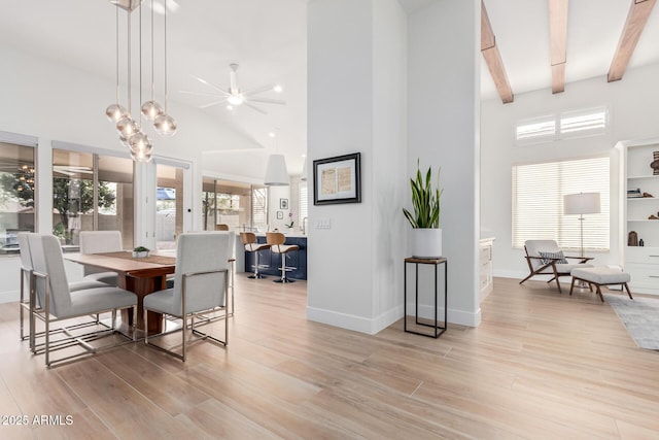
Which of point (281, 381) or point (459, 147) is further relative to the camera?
point (459, 147)

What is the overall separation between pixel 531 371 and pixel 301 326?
6.39 feet

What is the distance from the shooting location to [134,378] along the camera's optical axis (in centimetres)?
211

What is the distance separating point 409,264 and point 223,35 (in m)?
3.88

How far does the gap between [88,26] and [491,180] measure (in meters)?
6.82

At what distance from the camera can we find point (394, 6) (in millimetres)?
3371

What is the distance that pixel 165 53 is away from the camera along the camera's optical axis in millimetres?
4531

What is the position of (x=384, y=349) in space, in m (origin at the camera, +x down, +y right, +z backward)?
(1.05, 0.45, -2.59)

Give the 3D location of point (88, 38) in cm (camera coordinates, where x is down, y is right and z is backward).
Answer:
(-245, -327, -432)

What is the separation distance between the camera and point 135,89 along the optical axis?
578 centimetres

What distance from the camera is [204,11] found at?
3875mm

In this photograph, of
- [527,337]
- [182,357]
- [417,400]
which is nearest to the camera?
[417,400]

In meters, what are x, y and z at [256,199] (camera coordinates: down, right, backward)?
(-0.64, -2.25, -9.92)

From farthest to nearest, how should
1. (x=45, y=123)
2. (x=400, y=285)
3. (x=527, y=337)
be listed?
1. (x=45, y=123)
2. (x=400, y=285)
3. (x=527, y=337)

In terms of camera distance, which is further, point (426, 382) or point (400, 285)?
point (400, 285)

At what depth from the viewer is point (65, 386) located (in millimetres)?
2012

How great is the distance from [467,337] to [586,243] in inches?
161

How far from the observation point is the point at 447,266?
3314 millimetres

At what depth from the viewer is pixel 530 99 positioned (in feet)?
19.1

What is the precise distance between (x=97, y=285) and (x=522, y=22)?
18.9ft

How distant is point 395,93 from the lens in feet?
11.2

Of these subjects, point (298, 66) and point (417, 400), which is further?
point (298, 66)

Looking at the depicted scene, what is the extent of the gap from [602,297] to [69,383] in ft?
18.6
